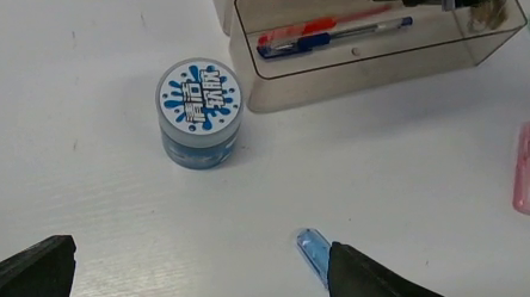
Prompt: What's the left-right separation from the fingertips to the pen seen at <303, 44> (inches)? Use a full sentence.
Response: The lateral shift required before the jaws line up with the pen seen at <303, 44> is 3.2 in right.

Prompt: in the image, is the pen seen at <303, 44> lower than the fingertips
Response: No.

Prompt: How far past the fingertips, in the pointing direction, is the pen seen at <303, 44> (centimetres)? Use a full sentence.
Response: The gripper's remaining advance to be level with the pen seen at <303, 44> is 29.3 cm.

